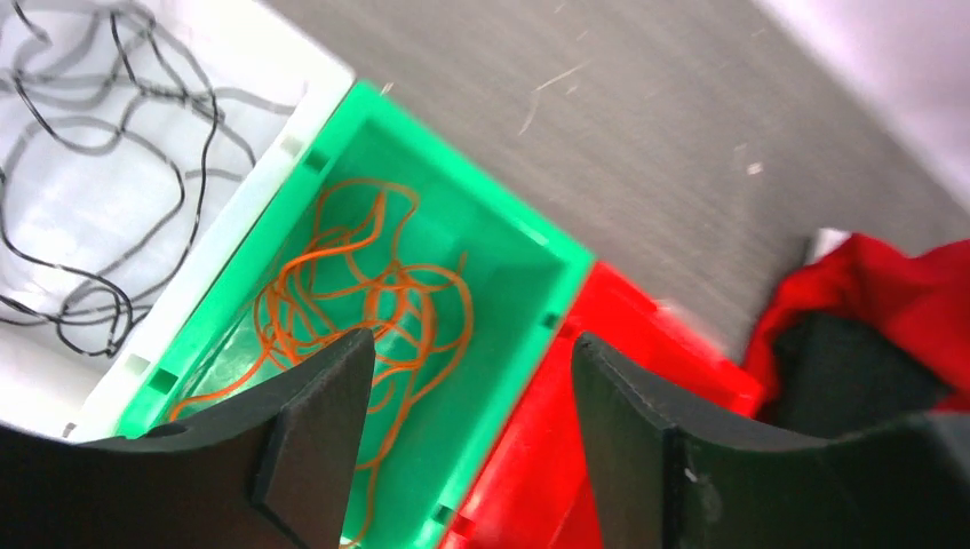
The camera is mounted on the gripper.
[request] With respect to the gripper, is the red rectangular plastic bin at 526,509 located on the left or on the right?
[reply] right
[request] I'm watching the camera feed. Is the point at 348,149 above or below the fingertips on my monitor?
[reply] above
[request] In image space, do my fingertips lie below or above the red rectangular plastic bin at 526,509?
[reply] above
